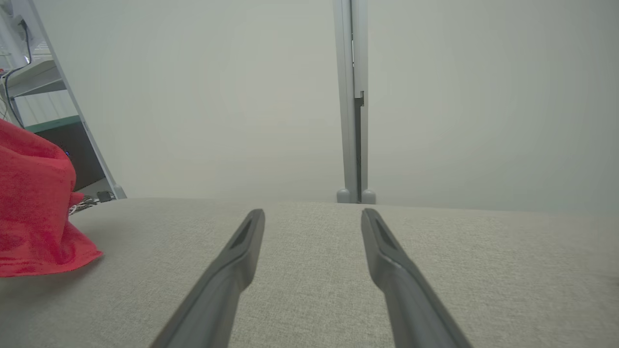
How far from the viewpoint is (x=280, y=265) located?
0.246 m

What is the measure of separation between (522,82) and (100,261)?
780 millimetres

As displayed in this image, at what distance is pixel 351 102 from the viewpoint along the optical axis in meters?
0.614

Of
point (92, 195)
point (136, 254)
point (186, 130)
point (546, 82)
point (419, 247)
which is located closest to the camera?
point (419, 247)

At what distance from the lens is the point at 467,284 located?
0.655ft

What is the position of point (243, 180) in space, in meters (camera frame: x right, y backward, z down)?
(-0.218, -0.790, 0.023)

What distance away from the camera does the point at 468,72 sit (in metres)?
0.511

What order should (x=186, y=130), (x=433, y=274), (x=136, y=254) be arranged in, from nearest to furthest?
(x=433, y=274) → (x=136, y=254) → (x=186, y=130)

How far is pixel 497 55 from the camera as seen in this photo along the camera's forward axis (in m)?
0.486

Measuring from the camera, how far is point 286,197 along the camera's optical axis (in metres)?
0.769

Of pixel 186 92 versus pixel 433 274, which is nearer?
pixel 433 274

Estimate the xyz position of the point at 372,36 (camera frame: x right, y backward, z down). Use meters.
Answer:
(0.136, -0.545, -0.298)

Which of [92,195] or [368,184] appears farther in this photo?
[92,195]

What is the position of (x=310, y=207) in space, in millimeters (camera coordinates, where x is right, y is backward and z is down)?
(2, -389, 54)

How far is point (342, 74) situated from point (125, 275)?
56.2 centimetres

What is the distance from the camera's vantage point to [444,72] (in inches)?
20.69

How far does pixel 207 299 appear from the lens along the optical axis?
0.206 feet

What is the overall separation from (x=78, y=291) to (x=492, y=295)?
40.4 centimetres

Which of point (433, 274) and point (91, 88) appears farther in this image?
point (91, 88)

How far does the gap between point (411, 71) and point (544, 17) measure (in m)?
0.242

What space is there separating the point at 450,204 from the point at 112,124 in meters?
1.118

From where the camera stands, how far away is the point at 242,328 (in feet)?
0.593

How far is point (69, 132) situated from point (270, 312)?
1986 mm
